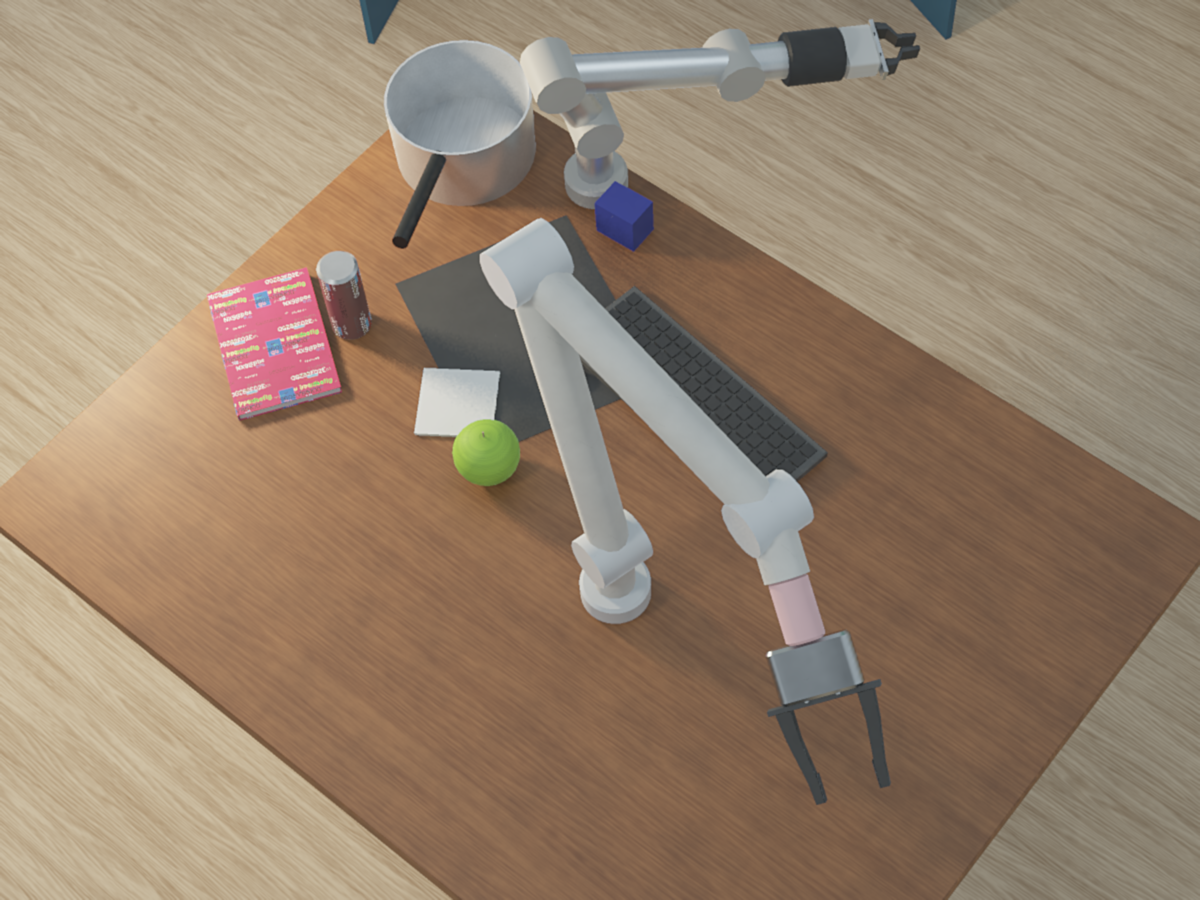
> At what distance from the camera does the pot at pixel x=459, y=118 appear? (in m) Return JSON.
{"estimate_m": 2.92}
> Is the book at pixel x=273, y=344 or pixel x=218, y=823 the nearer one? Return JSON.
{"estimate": "book at pixel x=273, y=344"}
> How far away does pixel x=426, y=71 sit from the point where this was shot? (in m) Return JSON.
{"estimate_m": 2.88}
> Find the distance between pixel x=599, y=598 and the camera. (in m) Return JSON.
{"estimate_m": 2.49}
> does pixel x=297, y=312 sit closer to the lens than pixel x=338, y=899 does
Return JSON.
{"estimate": true}
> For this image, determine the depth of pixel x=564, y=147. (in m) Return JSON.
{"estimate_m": 2.89}
